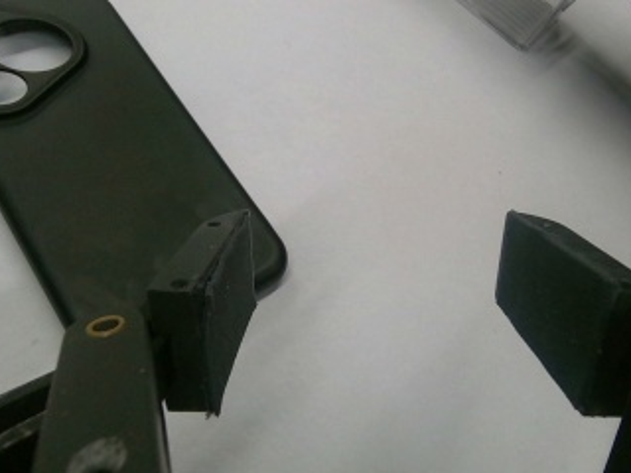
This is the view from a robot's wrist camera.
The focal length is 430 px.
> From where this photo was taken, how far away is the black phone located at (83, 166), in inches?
Roughly 6.2 inches.
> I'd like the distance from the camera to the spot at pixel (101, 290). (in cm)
Roughly 14.1 centimeters.
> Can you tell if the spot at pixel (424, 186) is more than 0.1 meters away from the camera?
Yes.
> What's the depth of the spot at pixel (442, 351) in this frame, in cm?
Roughly 17.6 centimeters.
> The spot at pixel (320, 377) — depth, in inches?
Roughly 6.2 inches.
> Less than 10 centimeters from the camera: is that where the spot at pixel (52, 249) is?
No.
